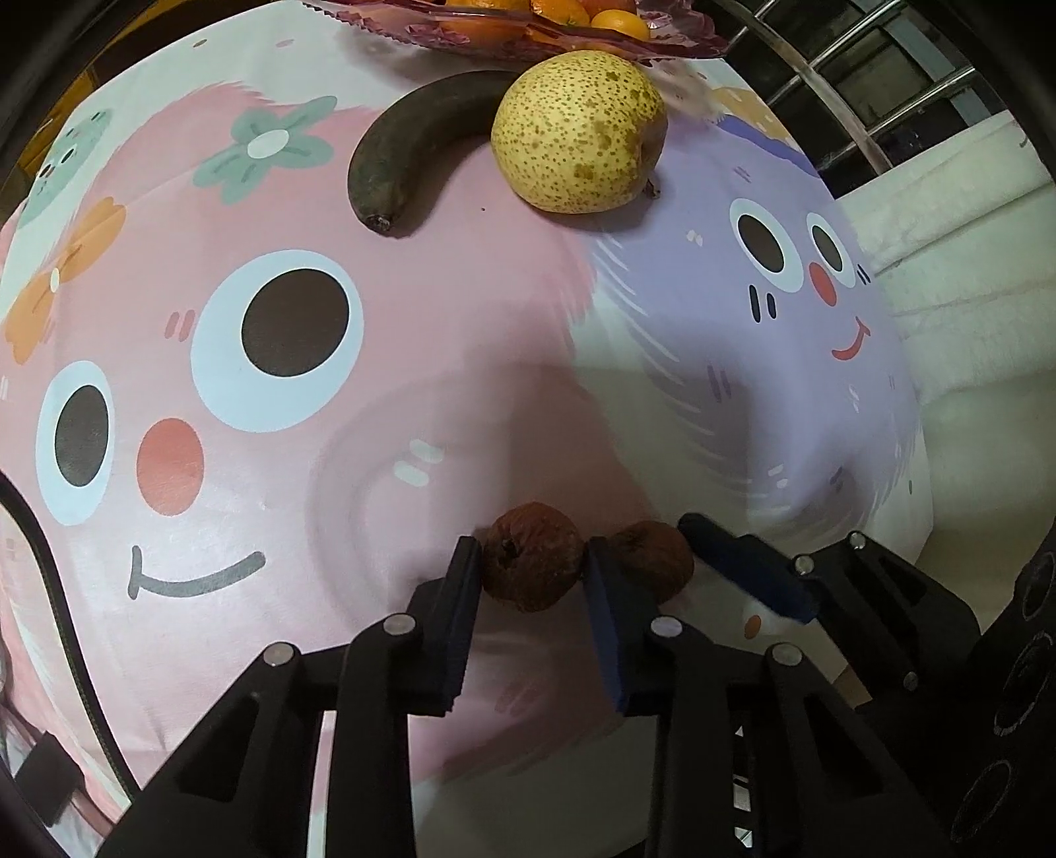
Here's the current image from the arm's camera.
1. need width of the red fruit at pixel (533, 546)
29 millimetres.
